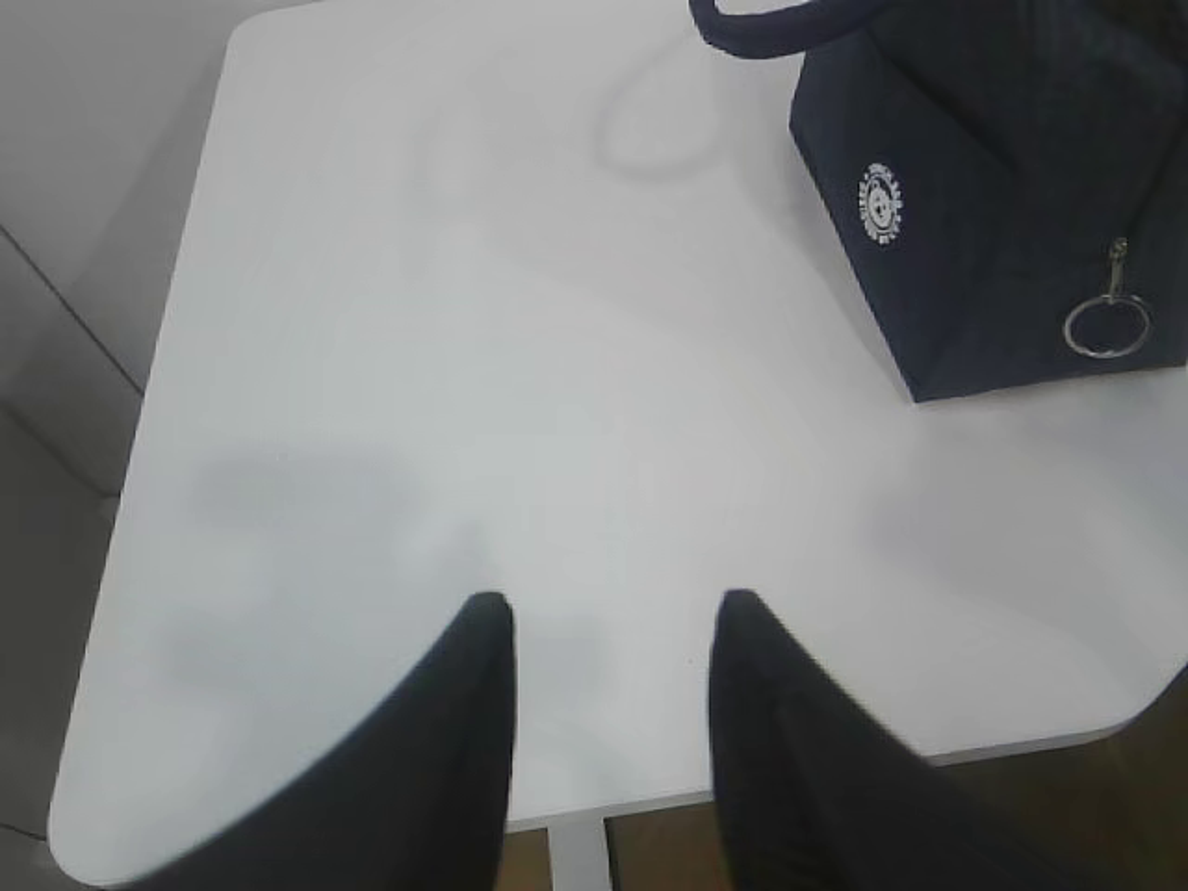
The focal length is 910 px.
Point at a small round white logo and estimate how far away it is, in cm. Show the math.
Location: (880, 199)
Edges: (880, 164), (880, 244)
Apparent size = 244 − 164 = 80 px
Physical size ≈ 3.2 cm
Distance from the camera = focal length × physical size / apparent size = 910 × 3.2 / 80 = 36.4 cm
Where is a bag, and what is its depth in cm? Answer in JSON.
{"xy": [992, 143], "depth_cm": 29.9}
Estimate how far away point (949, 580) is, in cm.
34.3
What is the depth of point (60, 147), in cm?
64.3
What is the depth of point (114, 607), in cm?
38.0
